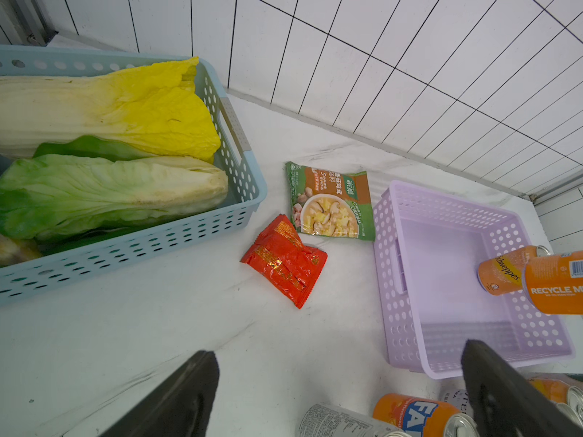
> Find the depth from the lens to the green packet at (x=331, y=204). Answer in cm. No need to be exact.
Somewhere near 40 centimeters.
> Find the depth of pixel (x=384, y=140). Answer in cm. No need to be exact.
Somewhere near 54 centimeters.
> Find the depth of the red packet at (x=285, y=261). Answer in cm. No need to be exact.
Somewhere near 33 centimeters.
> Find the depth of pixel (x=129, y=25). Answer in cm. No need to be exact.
Somewhere near 39 centimeters.
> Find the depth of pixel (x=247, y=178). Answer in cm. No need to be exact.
Somewhere near 30 centimeters.
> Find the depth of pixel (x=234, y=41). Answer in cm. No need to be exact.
Somewhere near 40 centimeters.
